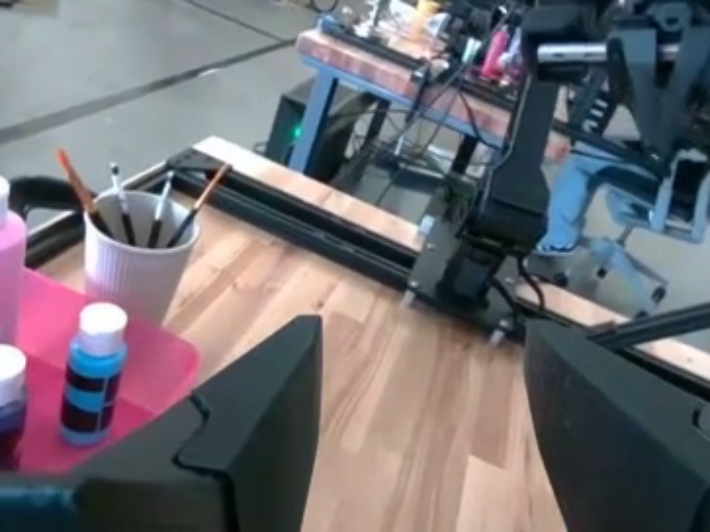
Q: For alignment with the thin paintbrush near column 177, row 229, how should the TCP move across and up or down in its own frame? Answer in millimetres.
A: 165 millimetres left / 103 millimetres down
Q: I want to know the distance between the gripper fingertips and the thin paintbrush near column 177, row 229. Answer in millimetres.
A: Approx. 427 millimetres
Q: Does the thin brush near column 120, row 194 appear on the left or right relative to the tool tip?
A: Left
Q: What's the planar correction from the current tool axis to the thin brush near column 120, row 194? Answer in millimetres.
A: 206 millimetres left / 74 millimetres down
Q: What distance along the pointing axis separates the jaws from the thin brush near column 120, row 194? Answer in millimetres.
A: Approx. 380 millimetres
